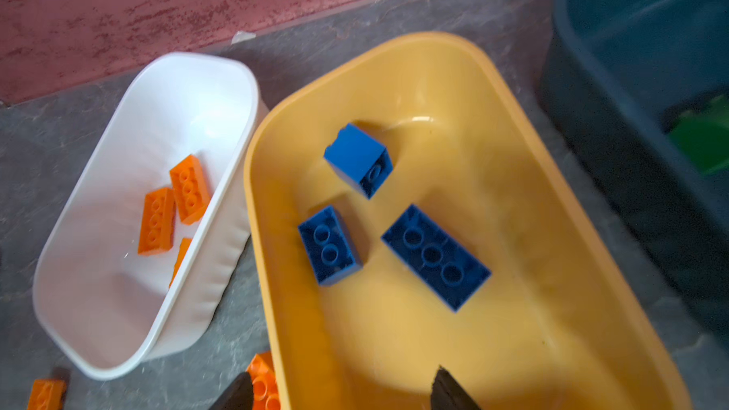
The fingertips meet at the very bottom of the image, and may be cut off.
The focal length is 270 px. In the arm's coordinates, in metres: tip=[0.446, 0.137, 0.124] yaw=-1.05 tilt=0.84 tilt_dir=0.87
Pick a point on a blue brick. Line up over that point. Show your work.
Blue brick: at (433, 254)
Going straight down, the gripper lands at: (388, 358)
Gap right in the image ≈ 0.036 m
Gap up in the image ≈ 0.061 m
Image right, in the arm's axes = (cos(yaw), sin(yaw)) = (cos(-1.05), sin(-1.05)) = (0.498, -0.867)
Image up, in the arm's axes = (-sin(yaw), cos(yaw)) = (0.867, 0.498)
Move = gap right * image right + gap up * image up = 0.036 * (0.498, -0.867) + 0.061 * (0.867, 0.498) = (0.071, -0.001) m
Target = tip + move = (0.446, 0.137) + (0.071, -0.001) = (0.517, 0.136) m
Length of the move = sqrt(0.071^2 + (-0.001)^2) = 0.071 m
Lined up before the move (within 0.02 m)? 0.071 >= 0.02, so no
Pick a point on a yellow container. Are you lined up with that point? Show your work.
Yellow container: at (551, 348)
Going straight down, the gripper lands at: (388, 358)
Gap right in the image ≈ 0.097 m
Gap up in the image ≈ 0.008 m
Image right, in the arm's axes = (cos(yaw), sin(yaw)) = (cos(-1.05), sin(-1.05)) = (0.498, -0.867)
Image up, in the arm's axes = (-sin(yaw), cos(yaw)) = (0.867, 0.498)
Move = gap right * image right + gap up * image up = 0.097 * (0.498, -0.867) + 0.008 * (0.867, 0.498) = (0.055, -0.080) m
Target = tip + move = (0.446, 0.137) + (0.055, -0.080) = (0.501, 0.057) m
Length of the move = sqrt(0.055^2 + (-0.080)^2) = 0.097 m
Lined up (within 0.02 m)? 0.097 >= 0.02, so no
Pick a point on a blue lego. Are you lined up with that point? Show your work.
Blue lego: at (358, 158)
Going straight down, the gripper lands at: (388, 358)
Gap right in the image ≈ -0.008 m
Gap up in the image ≈ 0.128 m
Image right, in the arm's axes = (cos(yaw), sin(yaw)) = (cos(-1.05), sin(-1.05)) = (0.498, -0.867)
Image up, in the arm's axes = (-sin(yaw), cos(yaw)) = (0.867, 0.498)
Move = gap right * image right + gap up * image up = -0.008 * (0.498, -0.867) + 0.128 * (0.867, 0.498) = (0.107, 0.071) m
Target = tip + move = (0.446, 0.137) + (0.107, 0.071) = (0.553, 0.208) m
Length of the move = sqrt(0.107^2 + 0.071^2) = 0.128 m
Lined up (within 0.02 m)? 0.128 >= 0.02, so no
